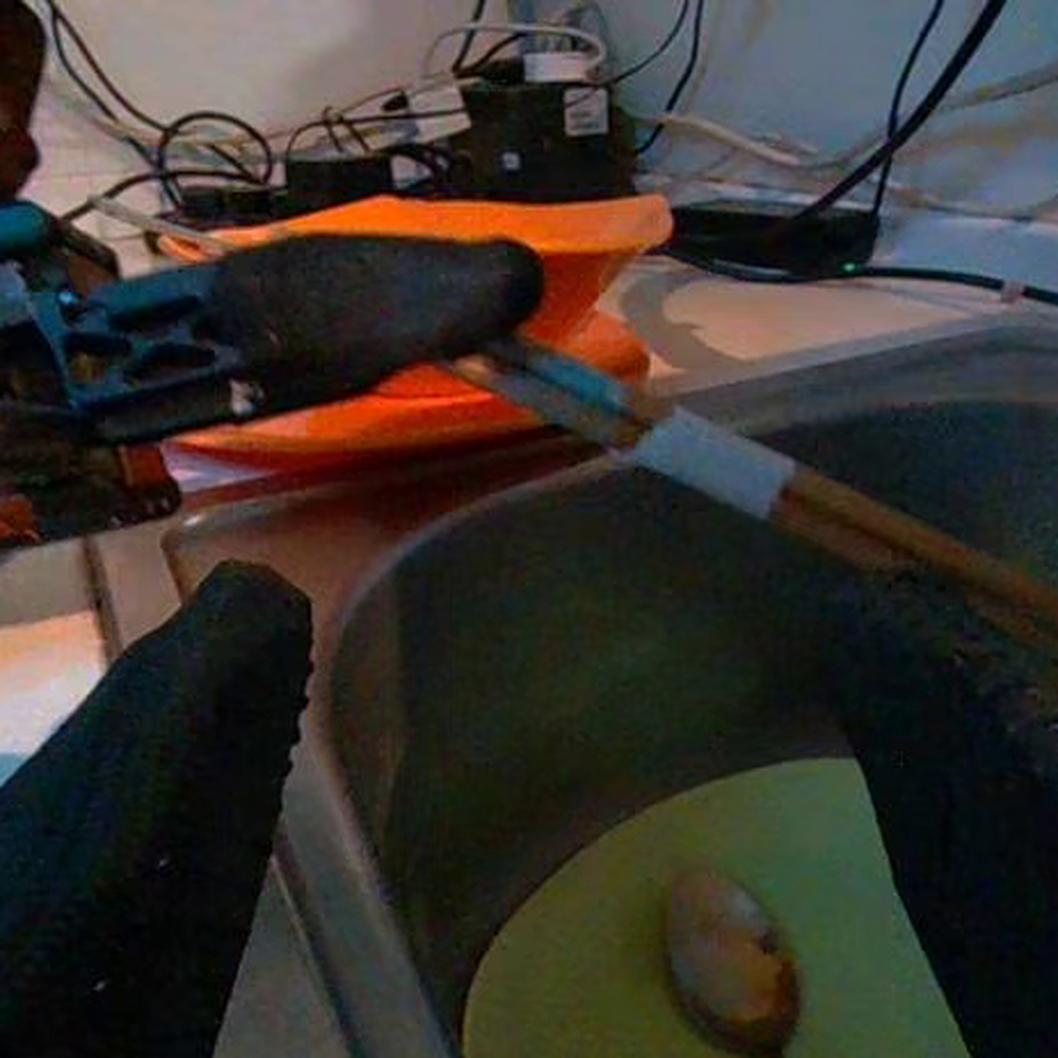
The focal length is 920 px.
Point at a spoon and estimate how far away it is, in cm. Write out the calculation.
Position in the image: (736, 981)
Opposite edges: (689, 1011), (791, 960)
Size in pixels = sqrt((791 - 689)^2 + (1011 - 960)^2) = 114 px
Physical size: about 3.8 cm
Distance from the camera = focal length * physical size / size in pixels = 920 * 3.8 / 114 = 30.7 cm
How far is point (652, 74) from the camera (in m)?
0.71
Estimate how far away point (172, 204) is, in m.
0.74
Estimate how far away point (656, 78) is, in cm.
70.3
